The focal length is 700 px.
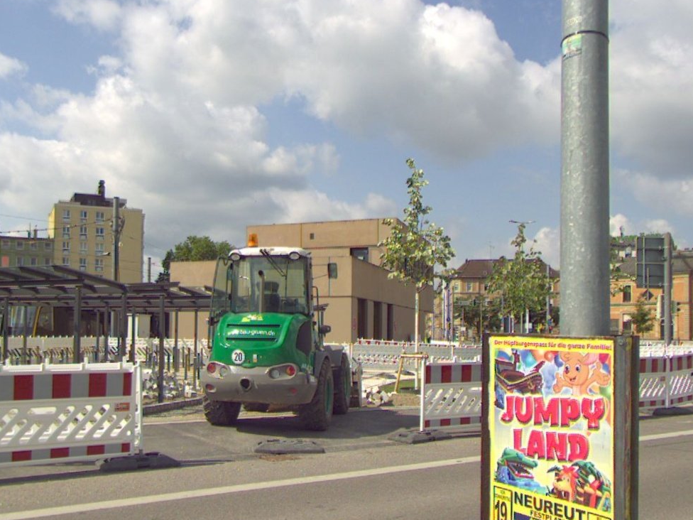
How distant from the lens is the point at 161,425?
9877mm

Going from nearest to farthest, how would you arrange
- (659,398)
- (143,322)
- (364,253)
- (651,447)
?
1. (651,447)
2. (659,398)
3. (143,322)
4. (364,253)

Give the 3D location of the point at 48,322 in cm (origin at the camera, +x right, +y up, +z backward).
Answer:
(-1361, -273, -3028)

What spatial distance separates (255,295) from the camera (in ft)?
33.9

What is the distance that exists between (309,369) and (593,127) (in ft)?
24.5

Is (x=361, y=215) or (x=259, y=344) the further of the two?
(x=361, y=215)

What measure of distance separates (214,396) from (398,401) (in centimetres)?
463

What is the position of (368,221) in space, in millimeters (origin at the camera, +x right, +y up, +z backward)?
(1125, 2028, -40280)

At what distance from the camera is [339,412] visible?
1198 centimetres

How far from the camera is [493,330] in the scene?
3214 mm

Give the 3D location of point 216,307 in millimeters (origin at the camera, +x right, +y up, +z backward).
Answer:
(-2034, -708, -10678)

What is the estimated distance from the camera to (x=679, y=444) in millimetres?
9452

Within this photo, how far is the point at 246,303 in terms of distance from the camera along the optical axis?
10.3m

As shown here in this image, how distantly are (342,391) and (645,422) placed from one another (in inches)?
190

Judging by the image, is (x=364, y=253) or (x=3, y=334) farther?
(x=364, y=253)

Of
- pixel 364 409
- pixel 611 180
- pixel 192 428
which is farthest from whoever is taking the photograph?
pixel 364 409

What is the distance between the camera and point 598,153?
3.18 meters

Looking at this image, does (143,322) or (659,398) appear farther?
(143,322)

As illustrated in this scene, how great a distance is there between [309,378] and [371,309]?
2655 centimetres

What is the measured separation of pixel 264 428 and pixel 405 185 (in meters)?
10.5

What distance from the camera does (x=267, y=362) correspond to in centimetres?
967

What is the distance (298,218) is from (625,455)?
111 ft

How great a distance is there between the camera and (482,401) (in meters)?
3.22
